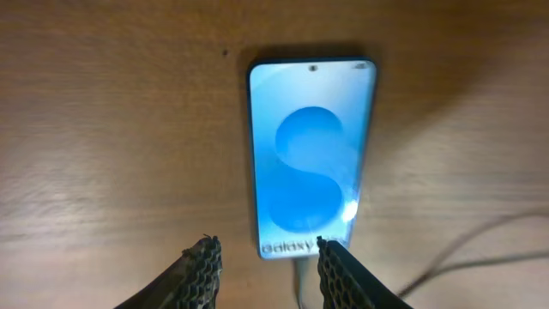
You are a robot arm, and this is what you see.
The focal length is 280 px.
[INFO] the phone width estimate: 0.07 metres
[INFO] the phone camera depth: 0.16 metres
